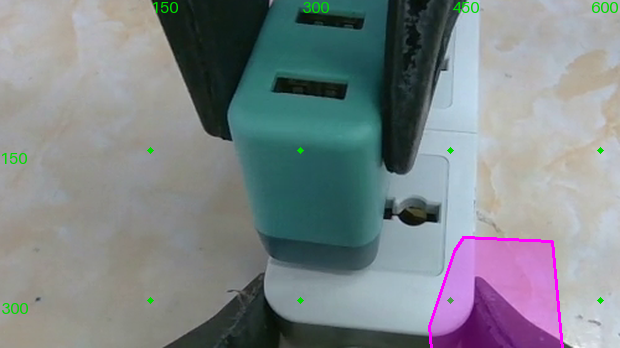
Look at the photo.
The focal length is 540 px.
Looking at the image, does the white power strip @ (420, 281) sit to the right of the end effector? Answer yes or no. Yes.
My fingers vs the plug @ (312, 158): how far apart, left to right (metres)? left: 0.009
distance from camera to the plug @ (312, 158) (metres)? 0.087
